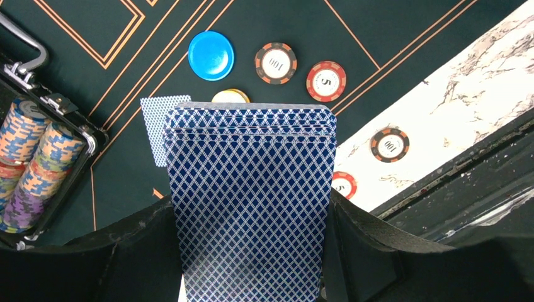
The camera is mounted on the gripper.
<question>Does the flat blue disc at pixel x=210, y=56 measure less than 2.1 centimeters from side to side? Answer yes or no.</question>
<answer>No.</answer>
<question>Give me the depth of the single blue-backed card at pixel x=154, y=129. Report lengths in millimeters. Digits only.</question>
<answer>332</answer>
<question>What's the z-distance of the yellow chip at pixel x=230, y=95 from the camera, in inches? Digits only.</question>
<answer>11</answer>
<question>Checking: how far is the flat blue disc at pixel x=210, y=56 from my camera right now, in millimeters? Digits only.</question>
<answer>287</answer>
